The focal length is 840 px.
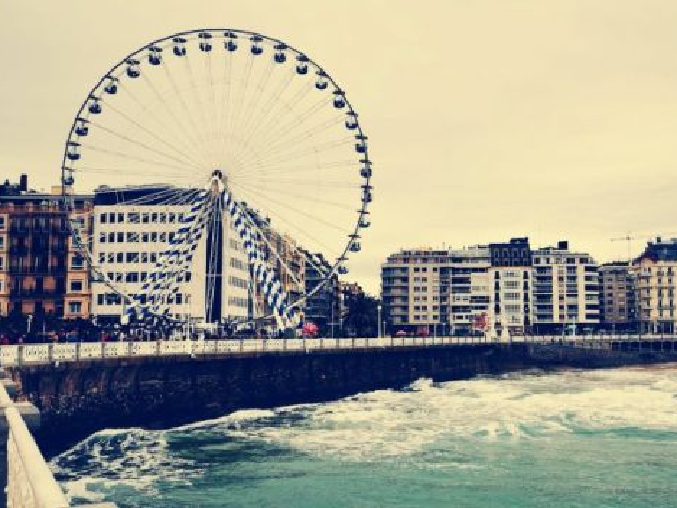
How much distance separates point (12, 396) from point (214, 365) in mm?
47612

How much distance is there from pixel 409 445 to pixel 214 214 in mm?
25980

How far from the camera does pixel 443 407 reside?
67771 millimetres

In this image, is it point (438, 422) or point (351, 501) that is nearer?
point (351, 501)

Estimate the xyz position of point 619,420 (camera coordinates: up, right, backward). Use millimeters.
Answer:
(-11448, 19304, -56386)

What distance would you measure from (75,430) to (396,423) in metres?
21.0

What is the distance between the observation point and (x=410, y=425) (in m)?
56.0

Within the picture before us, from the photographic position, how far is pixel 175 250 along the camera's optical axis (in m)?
62.8

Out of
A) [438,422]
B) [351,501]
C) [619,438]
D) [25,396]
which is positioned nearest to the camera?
[351,501]

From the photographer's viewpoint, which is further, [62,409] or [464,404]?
[464,404]

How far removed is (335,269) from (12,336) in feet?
89.3

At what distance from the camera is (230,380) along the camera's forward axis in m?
64.4

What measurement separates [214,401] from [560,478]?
105ft

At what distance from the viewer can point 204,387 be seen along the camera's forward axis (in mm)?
60823

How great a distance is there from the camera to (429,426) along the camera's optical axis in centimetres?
5494

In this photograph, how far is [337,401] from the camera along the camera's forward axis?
77487mm

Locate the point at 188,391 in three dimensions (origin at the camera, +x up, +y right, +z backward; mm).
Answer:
(-9574, -10387, -58996)

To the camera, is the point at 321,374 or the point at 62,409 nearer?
the point at 62,409

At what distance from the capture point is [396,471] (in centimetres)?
3847

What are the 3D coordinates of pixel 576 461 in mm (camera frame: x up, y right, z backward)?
(-10245, 11766, -40753)

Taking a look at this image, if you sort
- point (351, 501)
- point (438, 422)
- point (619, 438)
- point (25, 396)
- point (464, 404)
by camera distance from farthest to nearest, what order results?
1. point (464, 404)
2. point (438, 422)
3. point (619, 438)
4. point (25, 396)
5. point (351, 501)

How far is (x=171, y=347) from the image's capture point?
59234 mm

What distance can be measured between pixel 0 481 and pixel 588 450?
39.2 metres
